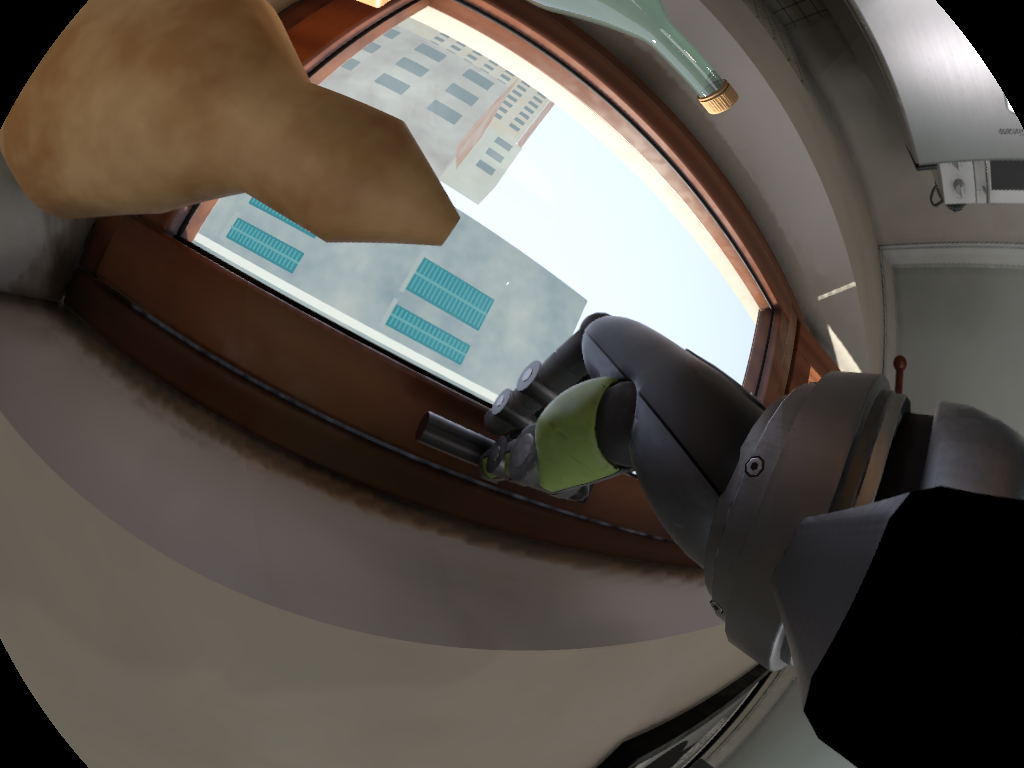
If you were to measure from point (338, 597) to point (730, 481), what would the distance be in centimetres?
11.3

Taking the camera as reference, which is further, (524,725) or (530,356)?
(530,356)

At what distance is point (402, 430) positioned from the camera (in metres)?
0.200

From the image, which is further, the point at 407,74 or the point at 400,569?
the point at 407,74

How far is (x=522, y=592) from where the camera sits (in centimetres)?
15.4

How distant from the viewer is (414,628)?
3.54 inches

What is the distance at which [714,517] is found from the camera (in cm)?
5.5

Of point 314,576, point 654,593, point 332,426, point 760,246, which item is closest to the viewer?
point 314,576

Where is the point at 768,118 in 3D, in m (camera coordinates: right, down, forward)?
(0.294, -0.304, 0.231)

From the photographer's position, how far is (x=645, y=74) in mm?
267

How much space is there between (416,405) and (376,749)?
188mm

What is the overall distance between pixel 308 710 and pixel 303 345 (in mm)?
178

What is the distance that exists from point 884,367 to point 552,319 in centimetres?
529.4

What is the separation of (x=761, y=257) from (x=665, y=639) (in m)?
0.492

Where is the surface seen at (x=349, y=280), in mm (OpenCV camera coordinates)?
(-2323, -1480, 4403)

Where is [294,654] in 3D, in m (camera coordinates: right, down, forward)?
(-0.065, 0.081, 0.066)

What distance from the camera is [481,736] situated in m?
0.098

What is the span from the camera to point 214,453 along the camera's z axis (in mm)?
117

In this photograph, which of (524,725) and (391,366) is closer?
(524,725)

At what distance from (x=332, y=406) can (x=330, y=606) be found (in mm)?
125

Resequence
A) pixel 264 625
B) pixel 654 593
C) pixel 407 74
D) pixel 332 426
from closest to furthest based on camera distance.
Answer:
1. pixel 264 625
2. pixel 332 426
3. pixel 654 593
4. pixel 407 74

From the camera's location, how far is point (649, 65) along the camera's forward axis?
25.2 cm

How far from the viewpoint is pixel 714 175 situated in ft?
1.074
